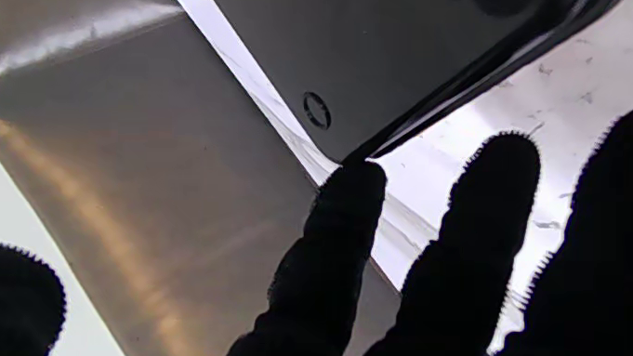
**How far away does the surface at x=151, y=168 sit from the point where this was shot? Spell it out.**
thirty-nine centimetres

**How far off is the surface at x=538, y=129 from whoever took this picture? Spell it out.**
twenty centimetres

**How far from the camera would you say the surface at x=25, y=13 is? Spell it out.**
forty-one centimetres

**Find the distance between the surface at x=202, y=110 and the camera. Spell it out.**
forty-two centimetres

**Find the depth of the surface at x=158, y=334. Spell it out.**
thirty-five centimetres

